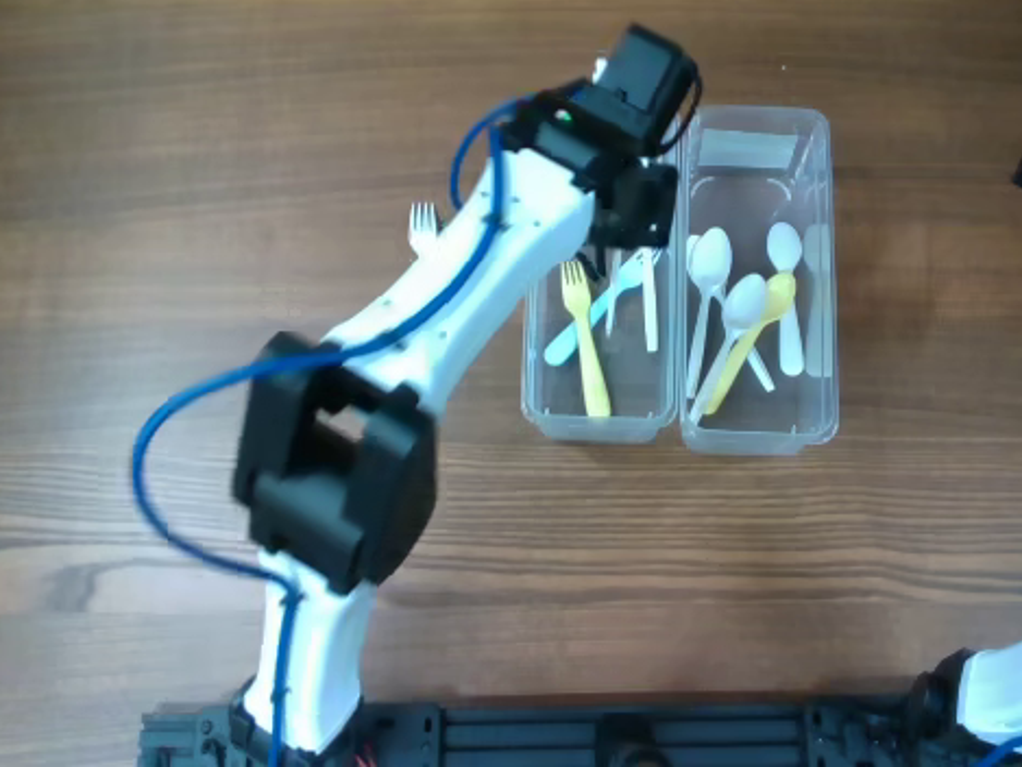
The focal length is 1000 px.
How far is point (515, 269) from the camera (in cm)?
53.7
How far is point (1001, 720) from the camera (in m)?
0.63
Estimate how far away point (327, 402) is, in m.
0.52
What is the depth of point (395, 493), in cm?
47.1
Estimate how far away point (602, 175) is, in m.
0.57
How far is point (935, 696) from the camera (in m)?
0.71
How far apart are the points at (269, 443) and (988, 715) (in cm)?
48.1
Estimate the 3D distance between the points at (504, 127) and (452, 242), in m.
0.09
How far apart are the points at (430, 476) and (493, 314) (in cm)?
9.4
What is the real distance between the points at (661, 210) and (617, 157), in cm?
17.8
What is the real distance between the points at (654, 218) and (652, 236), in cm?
1.3
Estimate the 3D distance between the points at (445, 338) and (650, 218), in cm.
30.0
